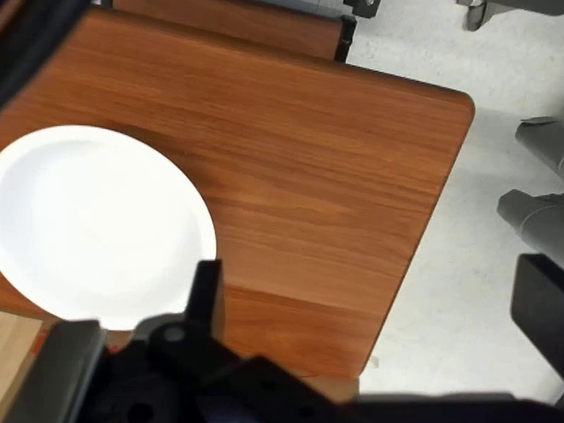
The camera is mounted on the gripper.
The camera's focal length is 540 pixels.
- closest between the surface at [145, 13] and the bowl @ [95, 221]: The bowl @ [95, 221]
